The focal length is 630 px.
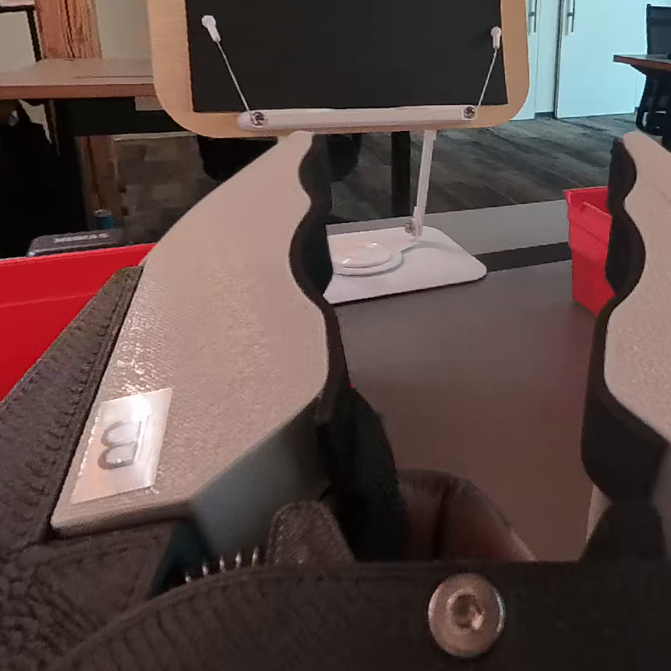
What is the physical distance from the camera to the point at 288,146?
0.117m

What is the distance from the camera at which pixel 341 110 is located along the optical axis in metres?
0.535

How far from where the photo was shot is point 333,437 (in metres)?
0.079

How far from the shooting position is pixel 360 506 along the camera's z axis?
225 millimetres

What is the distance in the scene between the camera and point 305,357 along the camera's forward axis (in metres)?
0.081

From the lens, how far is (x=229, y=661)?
5.7cm

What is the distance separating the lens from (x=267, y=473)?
0.074 meters

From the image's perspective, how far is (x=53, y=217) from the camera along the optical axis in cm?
210.9

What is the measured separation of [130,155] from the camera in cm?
408.2
